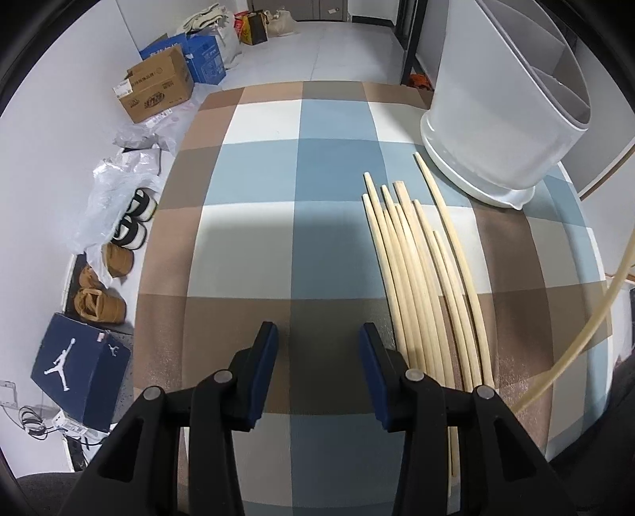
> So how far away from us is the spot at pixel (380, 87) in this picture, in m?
0.200
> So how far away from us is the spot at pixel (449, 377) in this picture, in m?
0.114
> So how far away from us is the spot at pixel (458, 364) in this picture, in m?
0.117
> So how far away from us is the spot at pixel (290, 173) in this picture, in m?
0.160
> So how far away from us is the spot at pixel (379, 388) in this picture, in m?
0.078
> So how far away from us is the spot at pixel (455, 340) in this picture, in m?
0.121
